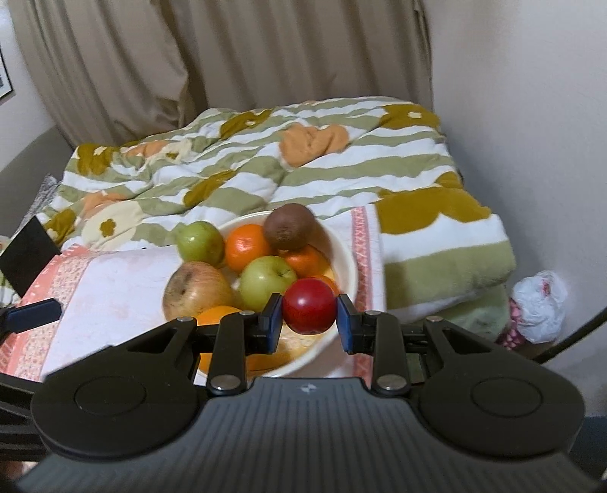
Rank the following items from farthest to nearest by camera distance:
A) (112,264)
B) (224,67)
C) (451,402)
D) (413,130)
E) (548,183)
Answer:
(224,67)
(413,130)
(548,183)
(112,264)
(451,402)

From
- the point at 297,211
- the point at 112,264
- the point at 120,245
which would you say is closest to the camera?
the point at 297,211

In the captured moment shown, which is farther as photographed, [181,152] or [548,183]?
[181,152]

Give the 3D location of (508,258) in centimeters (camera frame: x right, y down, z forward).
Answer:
(32.1, 3.7, 36.9)

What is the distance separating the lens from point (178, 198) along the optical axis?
0.80m

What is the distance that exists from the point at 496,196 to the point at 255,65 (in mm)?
1172

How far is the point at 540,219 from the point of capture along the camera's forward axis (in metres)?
0.50

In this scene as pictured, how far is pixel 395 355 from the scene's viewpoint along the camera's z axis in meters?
0.07

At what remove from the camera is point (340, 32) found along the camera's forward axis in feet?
3.36

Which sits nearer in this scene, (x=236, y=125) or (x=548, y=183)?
(x=548, y=183)

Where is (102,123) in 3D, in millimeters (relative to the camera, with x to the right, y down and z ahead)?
(-1203, -661, 1242)

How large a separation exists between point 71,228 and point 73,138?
878mm

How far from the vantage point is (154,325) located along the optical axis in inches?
11.32

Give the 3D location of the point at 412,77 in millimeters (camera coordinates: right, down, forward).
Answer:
(497, -749, 1122)

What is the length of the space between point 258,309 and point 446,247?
12.00 inches

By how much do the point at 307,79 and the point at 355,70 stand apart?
23.3 cm

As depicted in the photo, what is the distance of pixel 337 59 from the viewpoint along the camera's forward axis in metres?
1.13

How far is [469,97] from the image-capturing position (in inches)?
29.12

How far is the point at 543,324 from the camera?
420 mm

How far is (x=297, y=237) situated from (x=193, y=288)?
0.344ft

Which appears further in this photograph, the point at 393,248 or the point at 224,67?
the point at 224,67

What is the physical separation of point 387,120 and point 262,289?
846 millimetres

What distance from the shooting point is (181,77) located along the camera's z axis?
41.94 inches
